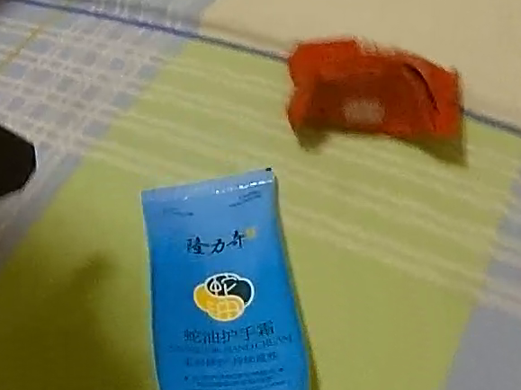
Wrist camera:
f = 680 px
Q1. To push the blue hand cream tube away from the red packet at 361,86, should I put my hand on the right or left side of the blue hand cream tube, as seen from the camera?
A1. Right.

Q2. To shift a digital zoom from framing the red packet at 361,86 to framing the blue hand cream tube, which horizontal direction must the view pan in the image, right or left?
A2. Left.

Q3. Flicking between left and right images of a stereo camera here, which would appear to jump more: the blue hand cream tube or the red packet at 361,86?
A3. The blue hand cream tube.

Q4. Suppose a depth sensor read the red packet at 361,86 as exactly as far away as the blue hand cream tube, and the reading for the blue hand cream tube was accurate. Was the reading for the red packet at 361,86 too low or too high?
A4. Too low.

